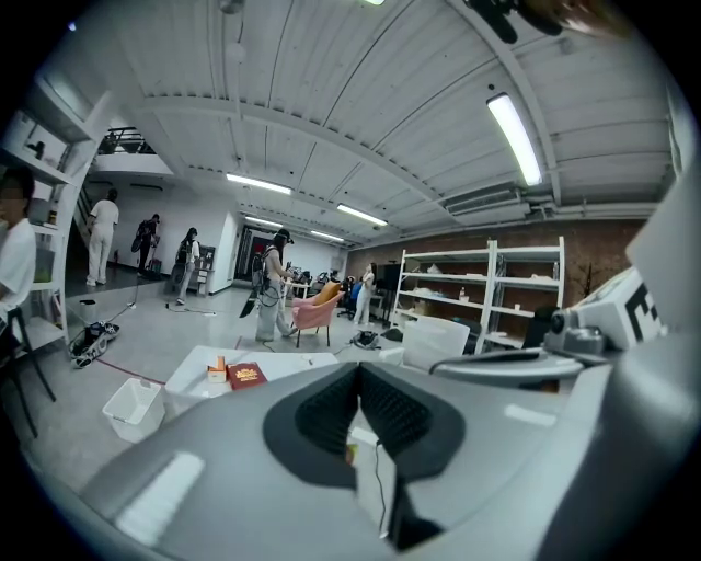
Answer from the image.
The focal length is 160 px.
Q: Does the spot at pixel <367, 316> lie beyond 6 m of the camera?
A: No
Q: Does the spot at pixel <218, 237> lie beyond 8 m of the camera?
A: No
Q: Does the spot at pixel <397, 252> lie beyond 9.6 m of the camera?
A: No
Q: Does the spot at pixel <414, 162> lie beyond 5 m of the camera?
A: No
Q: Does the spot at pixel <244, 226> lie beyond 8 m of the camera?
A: No
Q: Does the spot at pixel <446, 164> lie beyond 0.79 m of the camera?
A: Yes
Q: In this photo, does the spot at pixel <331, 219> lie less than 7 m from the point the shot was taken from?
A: Yes
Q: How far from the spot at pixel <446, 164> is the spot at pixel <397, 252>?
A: 3.15 m
